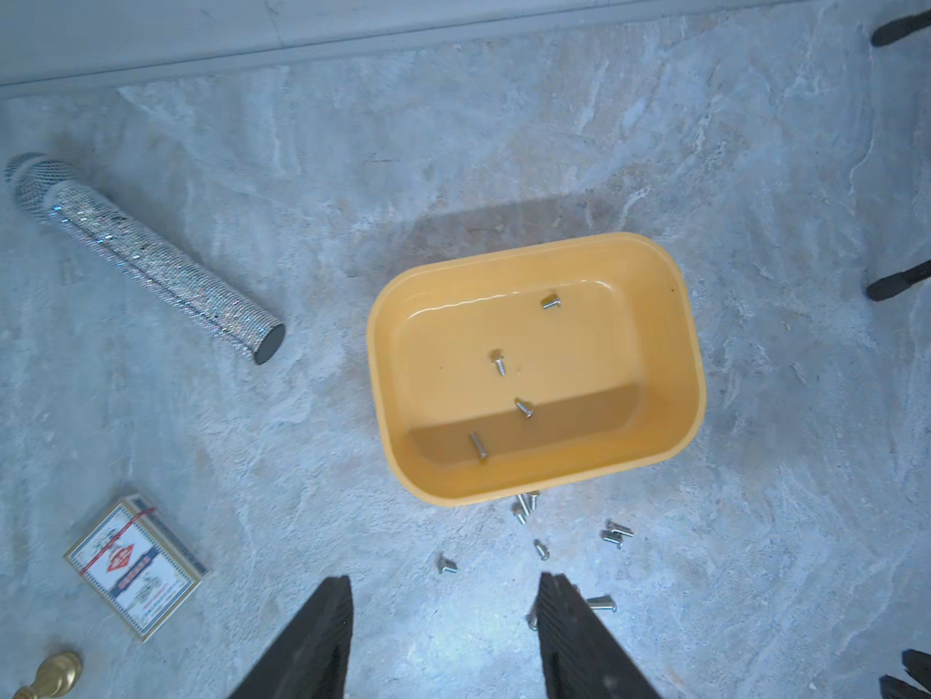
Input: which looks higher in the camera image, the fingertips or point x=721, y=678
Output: the fingertips
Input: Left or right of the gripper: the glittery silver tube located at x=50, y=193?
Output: left
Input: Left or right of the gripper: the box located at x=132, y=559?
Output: left
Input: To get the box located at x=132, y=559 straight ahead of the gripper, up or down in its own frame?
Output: down
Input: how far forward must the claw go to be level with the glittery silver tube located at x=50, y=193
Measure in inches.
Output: 9.6 in
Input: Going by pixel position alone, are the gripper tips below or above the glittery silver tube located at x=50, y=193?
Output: below
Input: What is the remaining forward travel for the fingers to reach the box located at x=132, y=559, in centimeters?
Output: 13.7 cm
